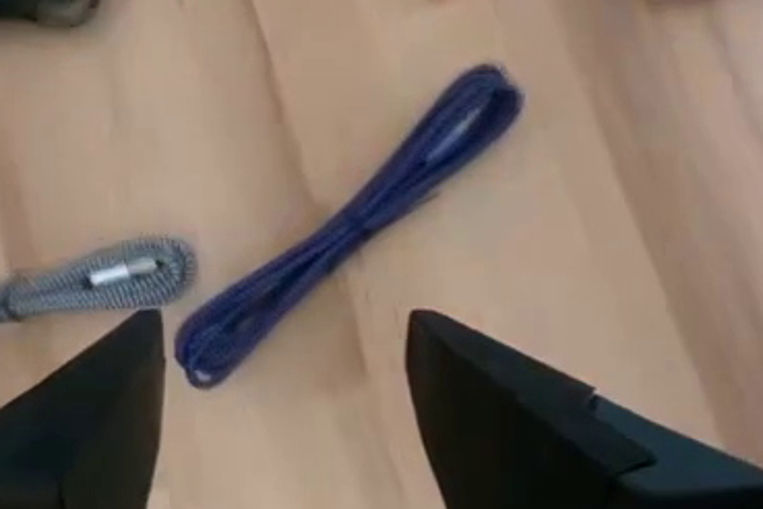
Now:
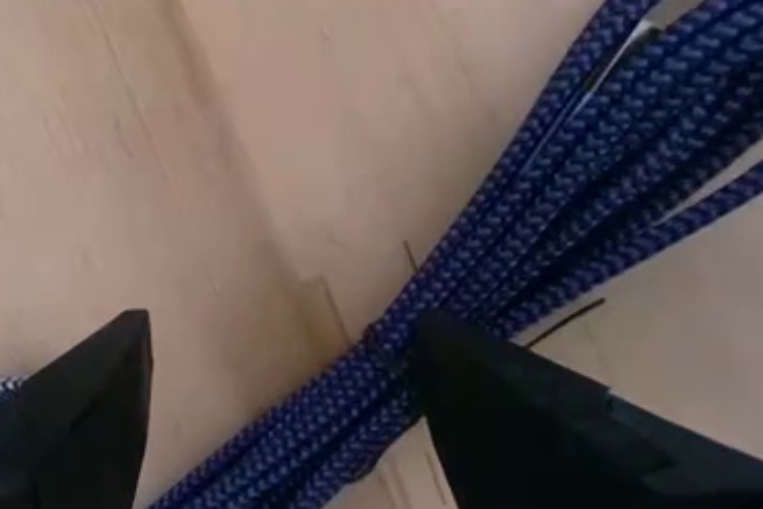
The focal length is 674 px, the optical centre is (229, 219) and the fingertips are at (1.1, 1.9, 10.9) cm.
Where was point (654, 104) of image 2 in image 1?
[450, 118]
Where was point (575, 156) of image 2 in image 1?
[421, 140]
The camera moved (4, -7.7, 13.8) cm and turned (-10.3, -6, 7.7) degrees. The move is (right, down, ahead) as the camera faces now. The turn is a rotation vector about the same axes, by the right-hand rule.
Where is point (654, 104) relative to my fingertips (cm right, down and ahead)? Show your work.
Match in image 1: (450, 118)
Lens distortion: small
With the camera's turn undone = (450, 118) rotated by (10.3, 6, -7.7) degrees = (519, -55)
Shift in y = -55 − 104 = -159 px
Pixels from centre = -55 − 219 = -274 px
Depth = (focal length × move down − pixels from centre × move ahead) ÷ shift = (674 × (-7.7) − (-274) × 13.8) ÷ (-159) = (-5189.8 − (-3781.2)) ÷ (-159) = -1408.6 ÷ (-159) = 8.9 cm
Right of the camera = (x − centre x) × depth ÷ focal length = (654 − 229) × 8.9 ÷ 674 = 5.6 cm
Down from the camera = (y − centre y) × depth ÷ focal length = (104 − 219) × 8.9 ÷ 674 = -1.5 cm
Offset = (right, down, depth) − fingertips = (5.6, -1.5, 8.9) − (1.1, 1.9, 10.9) = (4.5, -3.4, -2.0) cm
If I closed now, would that point be between the fingertips? no
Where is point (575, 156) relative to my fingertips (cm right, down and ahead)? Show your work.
Match in image 1: (421, 140)
Lens distortion: small
With the camera's turn undone = (421, 140) rotated by (10.3, 6, -7.7) degrees = (488, -25)
Shift in y = -25 − 156 = -181 px
Pixels from centre = -25 − 219 = -244 px
Depth = (focal length × move down − pixels from centre × move ahead) ÷ shift = (674 × (-7.7) − (-244) × 13.8) ÷ (-181) = (-5189.8 − (-3367.2)) ÷ (-181) = -1822.6 ÷ (-181) = 10.1 cm
Right of the camera = (x − centre x) × depth ÷ focal length = (575 − 229) × 10.1 ÷ 674 = 5.2 cm
Down from the camera = (y − centre y) × depth ÷ focal length = (156 − 219) × 10.1 ÷ 674 = -0.9 cm
Offset = (right, down, depth) − fingertips = (5.2, -0.9, 10.1) − (1.1, 1.9, 10.9) = (4.1, -2.8, -0.8) cm
If I closed now, would that point be between the fingertips? no
